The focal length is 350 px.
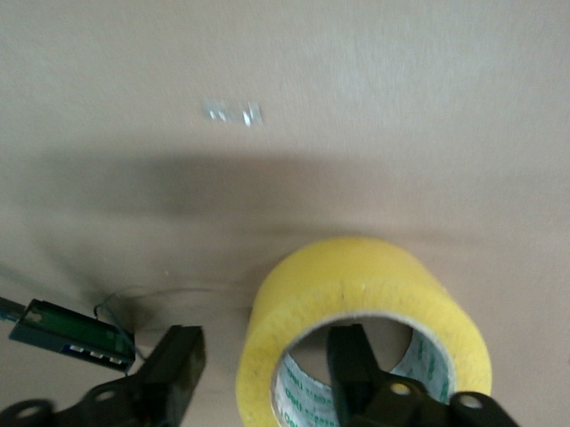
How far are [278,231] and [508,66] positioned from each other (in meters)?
0.133

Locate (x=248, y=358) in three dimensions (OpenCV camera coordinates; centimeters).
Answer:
(-1.6, 5.7, 13.9)

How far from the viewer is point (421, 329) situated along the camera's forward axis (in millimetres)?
134

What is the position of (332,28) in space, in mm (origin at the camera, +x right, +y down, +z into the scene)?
(20, -85, 155)

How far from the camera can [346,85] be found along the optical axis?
161 millimetres

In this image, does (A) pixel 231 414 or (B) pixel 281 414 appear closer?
(B) pixel 281 414

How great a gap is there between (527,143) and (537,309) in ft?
0.304

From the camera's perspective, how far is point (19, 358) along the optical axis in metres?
0.208

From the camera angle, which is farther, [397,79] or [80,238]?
[80,238]

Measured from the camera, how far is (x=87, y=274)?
0.629 ft

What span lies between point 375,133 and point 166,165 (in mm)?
105

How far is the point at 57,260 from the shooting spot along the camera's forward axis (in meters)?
0.190

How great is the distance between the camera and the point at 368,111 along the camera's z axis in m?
0.164

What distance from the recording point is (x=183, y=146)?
17.1cm

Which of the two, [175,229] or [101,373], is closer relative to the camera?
[175,229]

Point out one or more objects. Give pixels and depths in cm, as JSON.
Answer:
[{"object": "tape", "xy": [356, 294], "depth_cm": 13.0}]

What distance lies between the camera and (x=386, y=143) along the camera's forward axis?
0.551 feet

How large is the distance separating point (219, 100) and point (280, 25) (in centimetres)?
4.4
